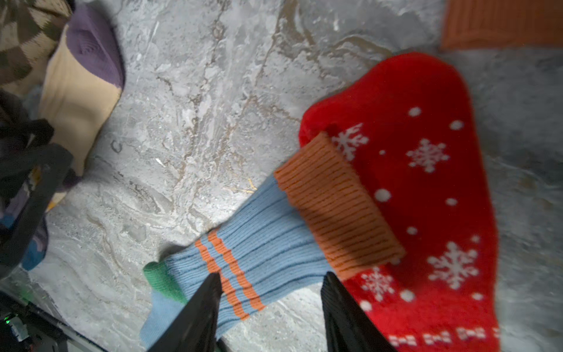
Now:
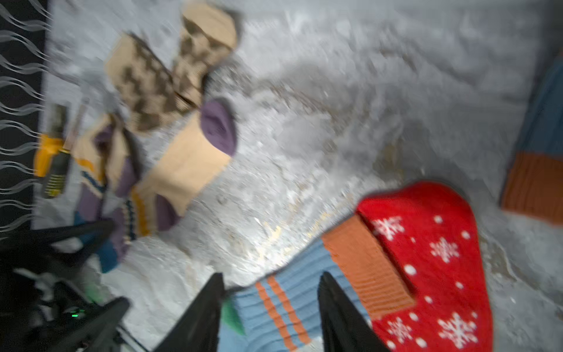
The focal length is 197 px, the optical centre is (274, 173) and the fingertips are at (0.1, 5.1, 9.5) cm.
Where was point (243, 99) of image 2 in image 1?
out of view
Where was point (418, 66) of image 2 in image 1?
out of view
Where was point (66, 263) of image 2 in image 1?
out of view
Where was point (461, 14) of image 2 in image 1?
out of view
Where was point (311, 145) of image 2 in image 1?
[197, 36]
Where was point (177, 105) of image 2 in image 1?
[35, 21]
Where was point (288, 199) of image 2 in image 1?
[186, 122]
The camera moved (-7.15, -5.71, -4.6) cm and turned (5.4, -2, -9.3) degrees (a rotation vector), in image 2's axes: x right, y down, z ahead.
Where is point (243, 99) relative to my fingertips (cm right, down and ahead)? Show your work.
Same point in image 1: out of view, so can't triangulate
Depth by eye ~ 22.1 cm
Right of the camera ~ -3.4 cm
Down from the camera ~ -7.7 cm
From the fingertips = (right, down, depth) - fingertips = (-3.4, -7.7, 22.1) - (0.1, 5.1, 9.5) = (-3.5, -12.8, 12.6) cm
Is that point where the fingertips would close? no
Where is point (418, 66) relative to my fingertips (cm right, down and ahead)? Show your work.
Same point in image 1: out of view, so can't triangulate
Depth by eye ~ 16.0 cm
Right of the camera ~ 11.8 cm
Down from the camera ~ -8.1 cm
From the fingertips = (right, down, depth) - fingertips = (11.8, -8.1, 16.0) - (0.1, 5.1, 9.5) = (11.7, -13.2, 6.5) cm
Is that point where the fingertips would close? no
